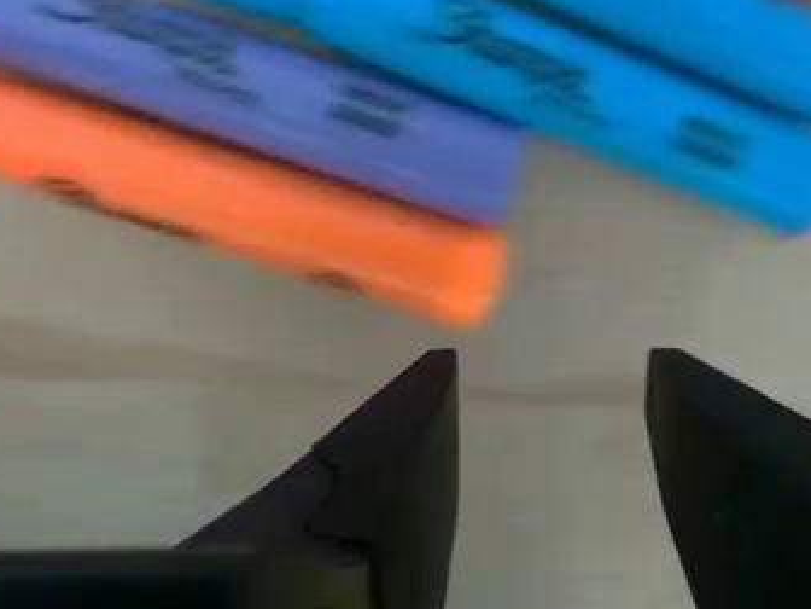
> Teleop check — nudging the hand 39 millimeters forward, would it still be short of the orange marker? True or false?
false
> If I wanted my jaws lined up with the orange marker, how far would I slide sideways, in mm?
67 millimeters to the left, more or less.
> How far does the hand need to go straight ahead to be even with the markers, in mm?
About 31 millimeters along the axis.
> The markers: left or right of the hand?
Left.
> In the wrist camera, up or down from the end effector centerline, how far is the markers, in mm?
Jog 39 millimeters up.
